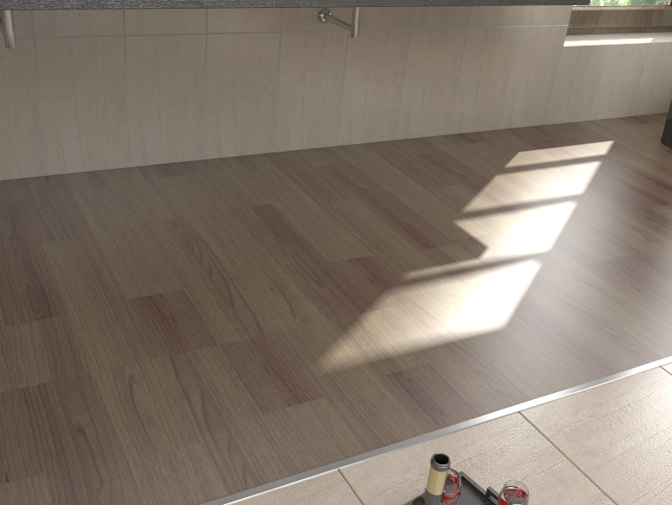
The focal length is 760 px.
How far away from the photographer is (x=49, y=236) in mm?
2392

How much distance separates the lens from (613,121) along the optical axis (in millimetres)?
4045

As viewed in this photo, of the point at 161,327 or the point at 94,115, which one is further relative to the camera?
the point at 94,115

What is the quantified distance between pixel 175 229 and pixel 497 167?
1484 millimetres

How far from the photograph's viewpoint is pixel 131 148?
114 inches

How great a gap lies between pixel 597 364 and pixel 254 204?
1292 millimetres

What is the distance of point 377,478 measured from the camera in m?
1.62

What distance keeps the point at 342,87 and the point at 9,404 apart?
1973 mm

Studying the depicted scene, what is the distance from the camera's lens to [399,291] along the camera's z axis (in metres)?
2.30

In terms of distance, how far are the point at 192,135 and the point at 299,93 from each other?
1.56ft

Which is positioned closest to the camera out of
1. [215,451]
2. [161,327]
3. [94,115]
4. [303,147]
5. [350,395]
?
[215,451]

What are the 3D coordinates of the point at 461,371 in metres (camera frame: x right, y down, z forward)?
(0.32, 0.31, 1.98)

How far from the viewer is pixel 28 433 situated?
5.36 feet

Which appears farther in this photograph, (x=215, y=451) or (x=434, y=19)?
(x=434, y=19)

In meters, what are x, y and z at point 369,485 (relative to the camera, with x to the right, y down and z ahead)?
(0.07, 0.49, 1.60)

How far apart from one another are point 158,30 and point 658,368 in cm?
199

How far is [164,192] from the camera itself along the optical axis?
2753 mm

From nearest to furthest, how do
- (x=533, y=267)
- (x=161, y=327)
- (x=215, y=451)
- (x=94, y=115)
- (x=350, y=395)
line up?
(x=215, y=451), (x=350, y=395), (x=161, y=327), (x=533, y=267), (x=94, y=115)

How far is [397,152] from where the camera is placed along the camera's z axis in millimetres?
3343

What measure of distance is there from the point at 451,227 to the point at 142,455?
4.84 ft

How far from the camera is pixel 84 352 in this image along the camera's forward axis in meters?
1.90

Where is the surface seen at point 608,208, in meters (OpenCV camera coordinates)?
(1.07, -0.17, 3.01)

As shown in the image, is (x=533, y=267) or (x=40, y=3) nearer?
(x=40, y=3)
